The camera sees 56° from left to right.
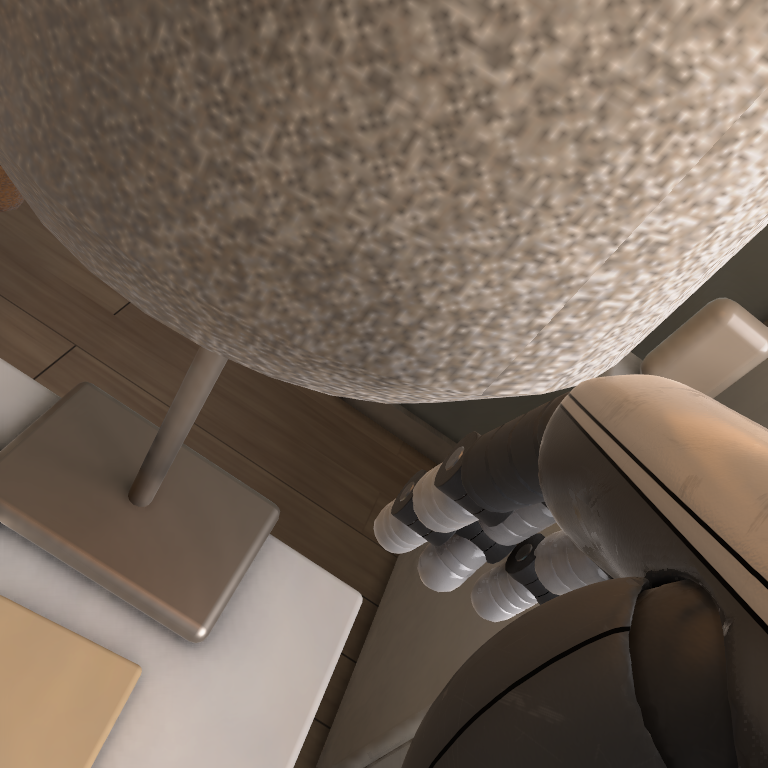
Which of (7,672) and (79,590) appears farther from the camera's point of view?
(79,590)

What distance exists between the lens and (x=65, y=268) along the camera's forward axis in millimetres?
1691

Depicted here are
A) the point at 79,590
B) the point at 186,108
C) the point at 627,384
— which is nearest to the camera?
the point at 627,384

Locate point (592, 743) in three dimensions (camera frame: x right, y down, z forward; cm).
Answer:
(2.7, 4.6, 9.1)

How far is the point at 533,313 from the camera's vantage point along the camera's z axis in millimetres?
268

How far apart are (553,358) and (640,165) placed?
0.320 ft

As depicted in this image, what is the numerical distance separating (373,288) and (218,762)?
0.53 m

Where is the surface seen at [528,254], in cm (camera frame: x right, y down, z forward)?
(4.9, -4.4, 24.2)

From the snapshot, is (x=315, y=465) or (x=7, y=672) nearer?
(x=7, y=672)

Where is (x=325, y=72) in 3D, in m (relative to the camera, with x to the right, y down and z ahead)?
(-0.016, -0.086, 0.198)

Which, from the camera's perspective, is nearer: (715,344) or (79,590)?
(79,590)

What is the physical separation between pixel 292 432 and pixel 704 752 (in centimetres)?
165.1

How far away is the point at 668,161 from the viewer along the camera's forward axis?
22.4cm

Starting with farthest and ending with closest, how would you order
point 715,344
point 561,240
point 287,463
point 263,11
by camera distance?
point 287,463 → point 715,344 → point 561,240 → point 263,11

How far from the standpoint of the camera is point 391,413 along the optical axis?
1.85 metres

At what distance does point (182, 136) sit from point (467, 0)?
94 mm

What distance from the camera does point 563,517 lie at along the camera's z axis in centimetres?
14.8

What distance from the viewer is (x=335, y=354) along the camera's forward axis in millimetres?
270

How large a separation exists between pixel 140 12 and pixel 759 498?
0.660ft

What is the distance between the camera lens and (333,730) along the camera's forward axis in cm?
126.7

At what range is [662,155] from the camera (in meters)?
0.22

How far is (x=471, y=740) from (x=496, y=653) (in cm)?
1.2

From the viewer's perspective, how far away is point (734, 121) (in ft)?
0.71
